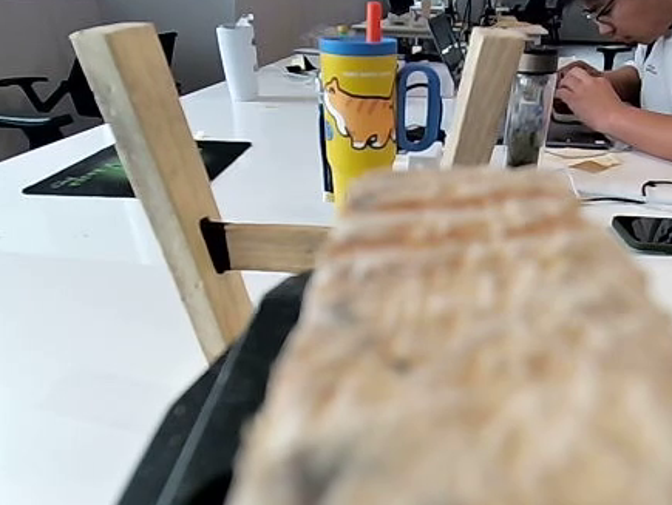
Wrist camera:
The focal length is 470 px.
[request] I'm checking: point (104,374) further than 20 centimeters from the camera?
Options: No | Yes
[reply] Yes
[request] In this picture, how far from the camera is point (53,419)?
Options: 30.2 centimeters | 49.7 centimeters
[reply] 30.2 centimeters
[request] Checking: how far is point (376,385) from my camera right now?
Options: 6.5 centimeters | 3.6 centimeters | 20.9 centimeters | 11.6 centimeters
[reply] 6.5 centimeters
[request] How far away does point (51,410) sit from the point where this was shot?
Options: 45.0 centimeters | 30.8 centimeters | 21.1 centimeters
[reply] 30.8 centimeters
